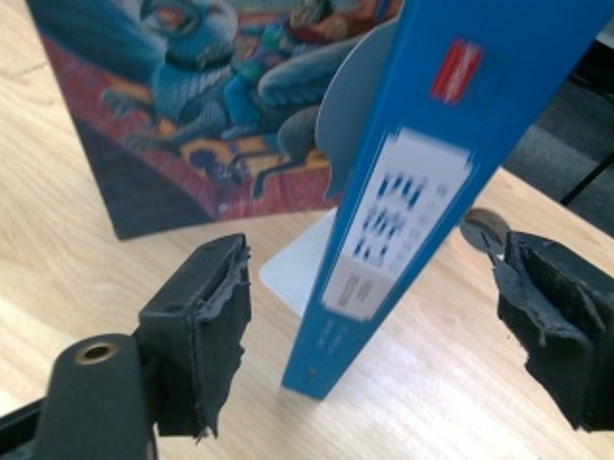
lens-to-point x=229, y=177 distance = 286 millimetres
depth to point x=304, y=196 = 322 millimetres
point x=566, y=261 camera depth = 77 millimetres
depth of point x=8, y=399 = 233 millimetres
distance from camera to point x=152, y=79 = 205 millimetres
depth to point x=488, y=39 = 65 millimetres
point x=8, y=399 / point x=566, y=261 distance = 274 millimetres
